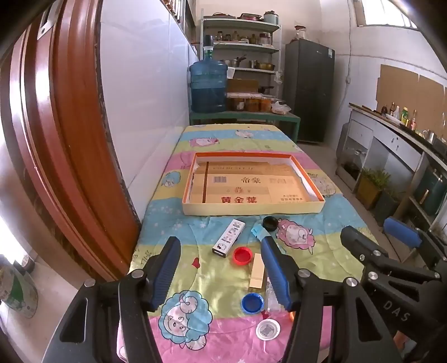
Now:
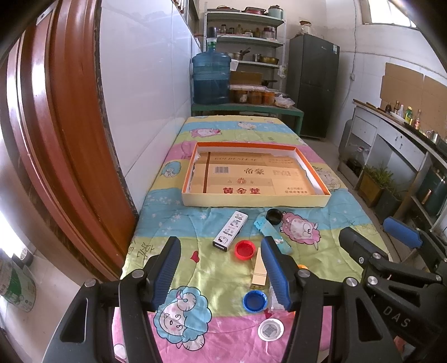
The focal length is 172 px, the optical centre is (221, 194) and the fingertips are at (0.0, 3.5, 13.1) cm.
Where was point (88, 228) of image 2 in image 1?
[94, 237]
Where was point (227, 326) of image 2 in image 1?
[227, 327]
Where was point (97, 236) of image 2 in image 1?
[103, 245]
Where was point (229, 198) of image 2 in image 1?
[227, 206]
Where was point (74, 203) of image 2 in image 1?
[80, 214]
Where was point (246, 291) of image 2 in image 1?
[244, 294]
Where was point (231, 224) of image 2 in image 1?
[229, 231]
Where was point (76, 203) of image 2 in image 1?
[83, 214]
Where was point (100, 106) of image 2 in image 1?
[103, 122]
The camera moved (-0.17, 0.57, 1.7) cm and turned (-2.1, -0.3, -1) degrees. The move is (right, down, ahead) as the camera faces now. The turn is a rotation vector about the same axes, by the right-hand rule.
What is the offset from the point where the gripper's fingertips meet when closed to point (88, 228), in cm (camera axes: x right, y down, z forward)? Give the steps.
Match in image 1: (94, 237)
Lens distortion: too large to triangulate
Estimated depth: about 20.7 cm
Right of the camera: about -20.8 cm
Down from the camera: about 5.2 cm
Offset = (right, down, depth) - fingertips = (-20.8, 5.2, 20.7) - (0.0, 3.5, 13.1) = (-20.8, 1.7, 7.6) cm
Is that point where the fingertips would close? no
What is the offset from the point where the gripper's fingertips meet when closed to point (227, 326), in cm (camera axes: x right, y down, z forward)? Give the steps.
Match in image 1: (227, 327)
Lens distortion: too large to triangulate
Estimated depth: about 16.3 cm
Right of the camera: about 0.7 cm
Down from the camera: about 16.0 cm
Offset = (right, down, depth) - fingertips = (0.7, 16.0, 16.3) - (0.0, 3.5, 13.1) = (0.7, 12.5, 3.2) cm
Is that point where the fingertips would close? no
